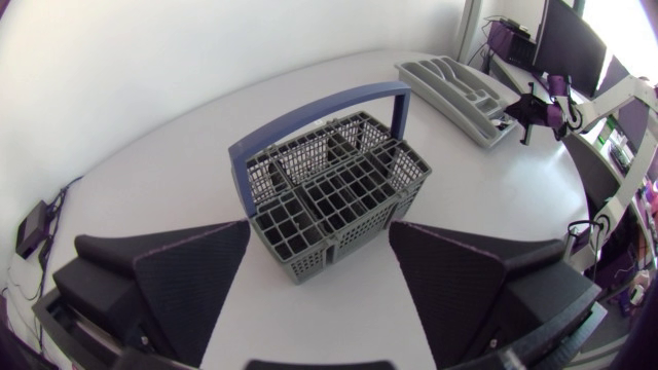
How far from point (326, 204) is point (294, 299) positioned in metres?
0.15

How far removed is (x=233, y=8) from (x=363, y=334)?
2.390ft

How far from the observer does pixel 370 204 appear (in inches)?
10.07

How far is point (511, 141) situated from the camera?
48.4 centimetres

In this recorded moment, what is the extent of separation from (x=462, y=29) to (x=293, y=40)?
28.10 inches

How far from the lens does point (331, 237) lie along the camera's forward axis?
223 millimetres

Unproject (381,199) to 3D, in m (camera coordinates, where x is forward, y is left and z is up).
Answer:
(0.255, -0.071, -0.036)

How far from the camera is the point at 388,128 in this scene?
12.64 inches

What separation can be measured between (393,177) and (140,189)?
50.7 centimetres

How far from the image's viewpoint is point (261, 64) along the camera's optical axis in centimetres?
63.6

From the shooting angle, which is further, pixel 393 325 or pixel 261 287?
pixel 261 287

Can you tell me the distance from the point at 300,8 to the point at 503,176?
700 millimetres

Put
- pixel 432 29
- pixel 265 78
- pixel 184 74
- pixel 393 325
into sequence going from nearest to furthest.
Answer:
pixel 393 325 → pixel 184 74 → pixel 265 78 → pixel 432 29

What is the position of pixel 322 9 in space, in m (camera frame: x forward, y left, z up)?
(0.609, -0.010, 0.494)

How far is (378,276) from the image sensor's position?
303 mm

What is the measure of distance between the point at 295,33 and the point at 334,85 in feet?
0.69

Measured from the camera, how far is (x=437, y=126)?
0.51 metres

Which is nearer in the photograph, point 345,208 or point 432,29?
point 345,208

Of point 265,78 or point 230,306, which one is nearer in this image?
point 230,306

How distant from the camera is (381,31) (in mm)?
794

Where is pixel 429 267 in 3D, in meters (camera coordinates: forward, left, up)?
(0.072, -0.040, -0.036)

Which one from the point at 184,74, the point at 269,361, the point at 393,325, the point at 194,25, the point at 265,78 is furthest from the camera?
the point at 265,78

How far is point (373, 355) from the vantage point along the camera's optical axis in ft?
0.75
